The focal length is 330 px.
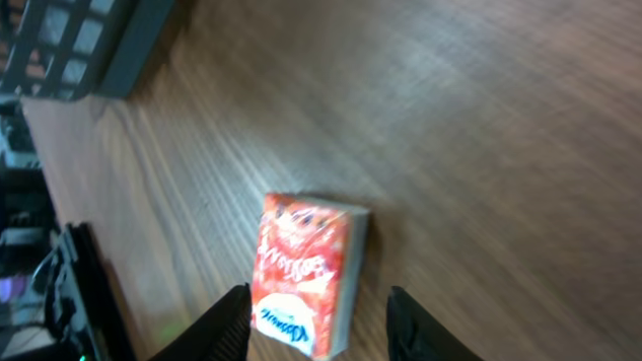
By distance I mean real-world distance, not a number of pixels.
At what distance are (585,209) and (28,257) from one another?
2428mm

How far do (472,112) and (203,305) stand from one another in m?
0.22

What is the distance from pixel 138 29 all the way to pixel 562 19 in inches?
11.54

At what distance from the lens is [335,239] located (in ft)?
0.49

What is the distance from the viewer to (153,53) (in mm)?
294

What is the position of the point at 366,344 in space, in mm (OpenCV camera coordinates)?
(23, 83, 166)

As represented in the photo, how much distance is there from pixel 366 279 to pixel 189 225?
15.1cm

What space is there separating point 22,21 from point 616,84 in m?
0.33

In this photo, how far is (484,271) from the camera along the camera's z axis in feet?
0.45

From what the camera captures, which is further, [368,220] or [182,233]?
[182,233]

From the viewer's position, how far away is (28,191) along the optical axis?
5.859 feet

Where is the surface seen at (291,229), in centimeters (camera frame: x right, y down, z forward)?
(-1.4, 2.4, 15.8)

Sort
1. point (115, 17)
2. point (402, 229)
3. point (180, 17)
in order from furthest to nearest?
1. point (180, 17)
2. point (115, 17)
3. point (402, 229)

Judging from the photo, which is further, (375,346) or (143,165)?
(143,165)

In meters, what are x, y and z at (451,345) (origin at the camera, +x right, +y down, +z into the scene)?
(0.024, 0.031, 0.061)

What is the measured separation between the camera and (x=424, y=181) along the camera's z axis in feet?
0.51

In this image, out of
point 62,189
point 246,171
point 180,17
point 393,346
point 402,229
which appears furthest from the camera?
point 62,189

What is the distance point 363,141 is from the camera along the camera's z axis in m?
0.17

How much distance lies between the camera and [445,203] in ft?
0.49

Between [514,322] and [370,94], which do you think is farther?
[370,94]

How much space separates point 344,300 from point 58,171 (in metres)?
0.43

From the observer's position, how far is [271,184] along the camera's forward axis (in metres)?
0.21

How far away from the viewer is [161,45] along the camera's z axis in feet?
0.94
